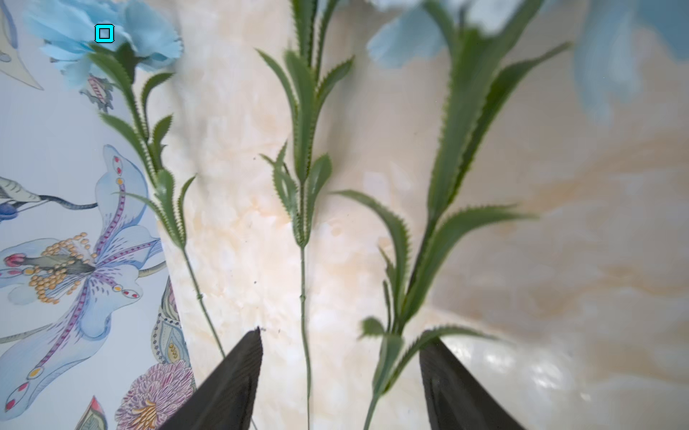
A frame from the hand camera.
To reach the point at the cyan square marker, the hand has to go left.
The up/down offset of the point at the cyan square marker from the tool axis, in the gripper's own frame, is eleven centimetres up.
